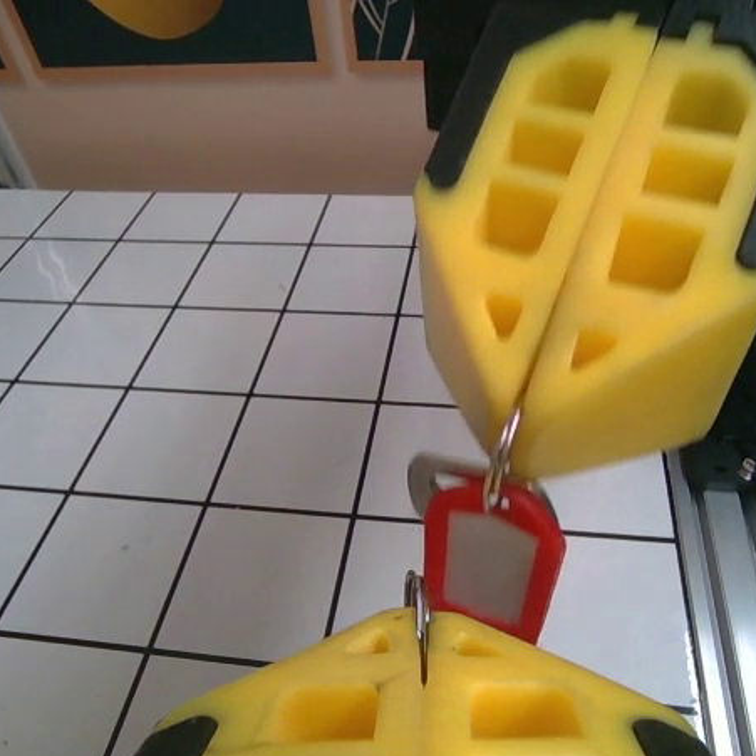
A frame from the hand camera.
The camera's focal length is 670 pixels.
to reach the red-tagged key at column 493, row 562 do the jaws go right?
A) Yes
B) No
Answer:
A) Yes
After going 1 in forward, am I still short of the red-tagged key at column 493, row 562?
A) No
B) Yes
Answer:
A) No
